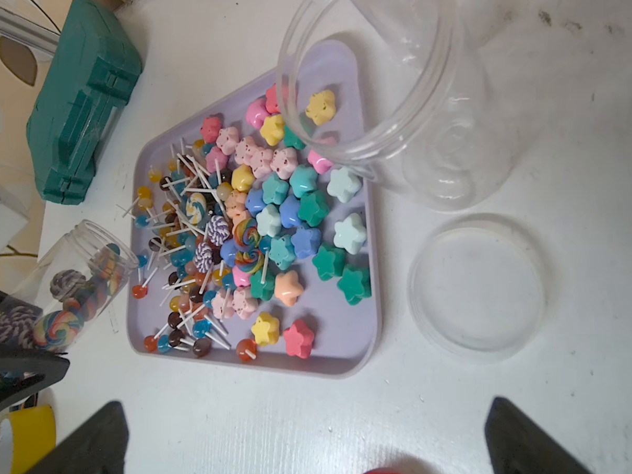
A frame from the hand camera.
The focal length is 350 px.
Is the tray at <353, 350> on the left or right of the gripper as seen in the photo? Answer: Hmm, right.
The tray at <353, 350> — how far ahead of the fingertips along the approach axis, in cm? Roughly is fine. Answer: 11 cm more.
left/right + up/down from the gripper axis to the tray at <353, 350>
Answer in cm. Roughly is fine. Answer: You'd move 3 cm right and 8 cm down.
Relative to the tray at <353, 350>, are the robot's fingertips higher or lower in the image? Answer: In the image, the robot's fingertips appear lower than the tray at <353, 350>.
